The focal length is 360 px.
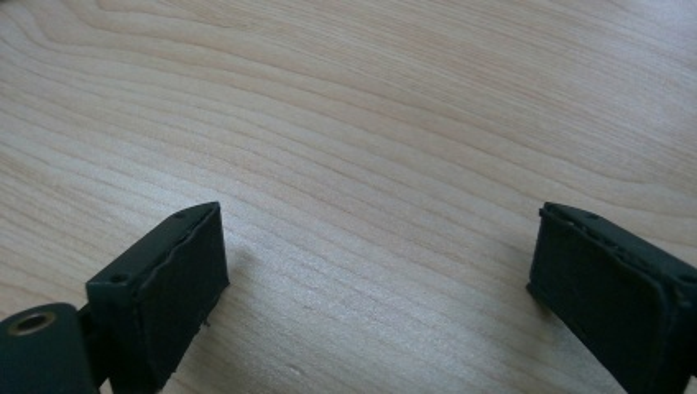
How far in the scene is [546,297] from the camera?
0.297 ft

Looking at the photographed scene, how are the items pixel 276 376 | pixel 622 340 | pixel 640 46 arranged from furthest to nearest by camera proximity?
pixel 640 46, pixel 276 376, pixel 622 340

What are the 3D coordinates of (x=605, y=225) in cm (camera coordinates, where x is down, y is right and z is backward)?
(0.6, 5.2, -7.1)

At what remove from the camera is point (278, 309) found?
0.096 meters

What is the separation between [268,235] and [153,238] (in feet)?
0.130

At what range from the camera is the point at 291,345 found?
91mm

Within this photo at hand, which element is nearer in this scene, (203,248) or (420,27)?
(203,248)

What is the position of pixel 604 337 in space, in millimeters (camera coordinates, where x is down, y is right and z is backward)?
(26, 48, -66)

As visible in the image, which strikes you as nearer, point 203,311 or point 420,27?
point 203,311

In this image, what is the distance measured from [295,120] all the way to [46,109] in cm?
8.9

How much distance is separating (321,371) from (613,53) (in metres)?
0.159

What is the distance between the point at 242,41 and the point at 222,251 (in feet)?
0.315

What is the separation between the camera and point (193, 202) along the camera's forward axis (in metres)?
0.111

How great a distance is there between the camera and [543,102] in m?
0.129

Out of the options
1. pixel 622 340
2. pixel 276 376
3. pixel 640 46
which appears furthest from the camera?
pixel 640 46

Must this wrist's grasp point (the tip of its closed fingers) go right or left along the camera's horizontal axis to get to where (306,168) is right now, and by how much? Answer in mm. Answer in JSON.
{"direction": "left", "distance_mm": 22}

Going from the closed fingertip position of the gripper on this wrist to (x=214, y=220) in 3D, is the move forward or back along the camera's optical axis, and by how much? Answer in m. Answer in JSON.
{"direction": "back", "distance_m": 0.031}

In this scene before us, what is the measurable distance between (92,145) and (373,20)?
11.6 centimetres

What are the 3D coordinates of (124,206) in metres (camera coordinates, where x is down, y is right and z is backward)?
(0.003, -0.069, -0.109)

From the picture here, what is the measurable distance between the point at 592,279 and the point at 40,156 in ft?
0.524

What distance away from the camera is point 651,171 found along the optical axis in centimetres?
11.5

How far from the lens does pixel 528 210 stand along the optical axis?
10.9 cm

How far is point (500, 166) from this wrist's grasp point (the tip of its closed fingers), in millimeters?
44

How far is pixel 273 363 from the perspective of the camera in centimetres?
8.9

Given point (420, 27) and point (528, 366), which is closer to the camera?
point (528, 366)

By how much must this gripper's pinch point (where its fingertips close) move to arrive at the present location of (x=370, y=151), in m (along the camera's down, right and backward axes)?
(-0.021, -0.001, -0.006)

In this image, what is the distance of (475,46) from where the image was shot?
0.465ft
